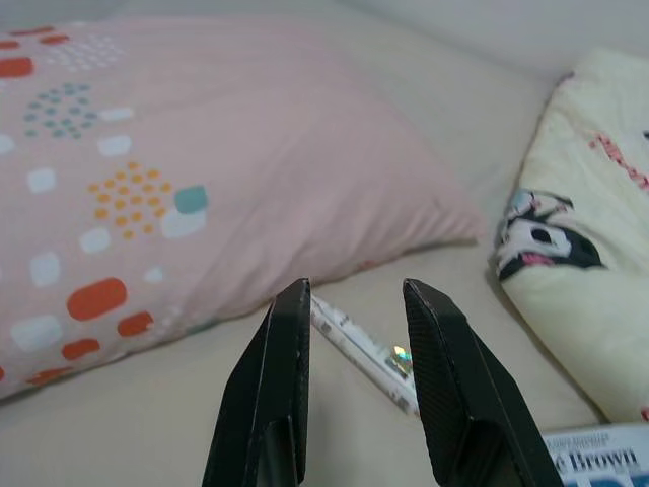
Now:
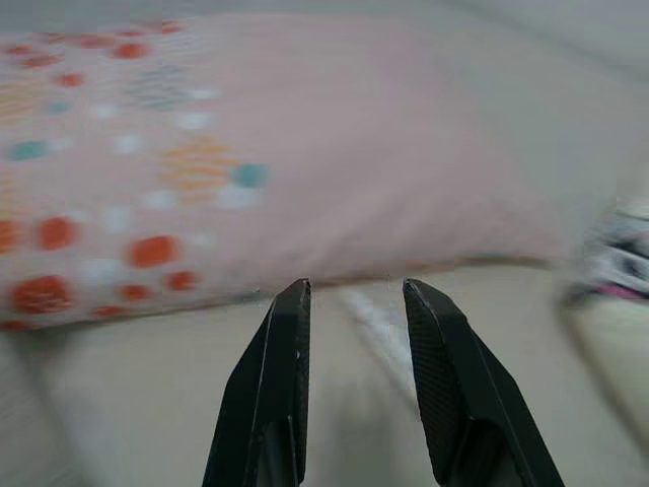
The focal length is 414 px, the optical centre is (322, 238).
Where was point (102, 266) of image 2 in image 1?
[35, 326]
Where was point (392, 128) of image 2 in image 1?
[326, 133]
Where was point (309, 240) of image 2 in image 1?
[265, 257]
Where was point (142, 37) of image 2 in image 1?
[23, 49]
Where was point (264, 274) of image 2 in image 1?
[222, 300]
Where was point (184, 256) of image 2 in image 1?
[133, 297]
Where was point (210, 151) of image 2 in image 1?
[142, 178]
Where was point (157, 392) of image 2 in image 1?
[124, 449]
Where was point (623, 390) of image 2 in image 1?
[553, 341]
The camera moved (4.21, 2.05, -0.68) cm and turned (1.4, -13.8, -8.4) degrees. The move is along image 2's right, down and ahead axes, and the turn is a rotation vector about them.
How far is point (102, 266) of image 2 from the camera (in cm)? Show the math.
Same point in image 1: (35, 326)
Lens distortion: small
With the camera's turn undone = (35, 326) rotated by (-1.4, 13.8, 8.4) degrees = (154, 294)
Parallax in x = 154 - 102 = 52 px
Pixels from centre = 154 - 322 = -168 px
Depth = (focal length * move right - pixels from centre * move ahead) / parallax = (414 * 4.21 - (-168) * (-0.68)) / 52 = (1742.94 - 114.24) / 52 = 1628.7 / 52 = 31.3 cm
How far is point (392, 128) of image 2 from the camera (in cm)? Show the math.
Same point in image 1: (326, 133)
Lens distortion: small
With the camera's turn undone = (326, 133) rotated by (-1.4, 13.8, 8.4) degrees = (443, 149)
Parallax in x = 443 - 392 = 51 px
Pixels from centre = 443 - 322 = 121 px
Depth = (focal length * move right - pixels from centre * move ahead) / parallax = (414 * 4.21 - 121 * (-0.68)) / 51 = (1742.94 - (-82.28)) / 51 = 1825.22 / 51 = 35.8 cm
